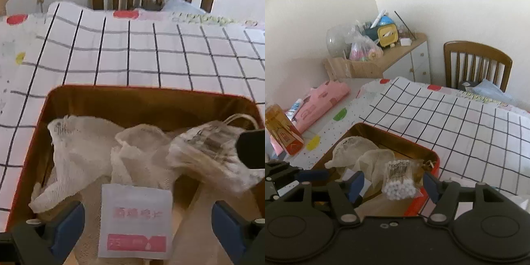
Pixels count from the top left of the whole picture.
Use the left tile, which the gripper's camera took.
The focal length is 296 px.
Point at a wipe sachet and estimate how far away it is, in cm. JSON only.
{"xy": [135, 222], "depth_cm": 19.0}
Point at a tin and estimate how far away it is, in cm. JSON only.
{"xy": [151, 94], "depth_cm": 25.2}
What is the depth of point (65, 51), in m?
0.373
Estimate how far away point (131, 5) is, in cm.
102.3
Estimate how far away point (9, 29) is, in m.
0.416
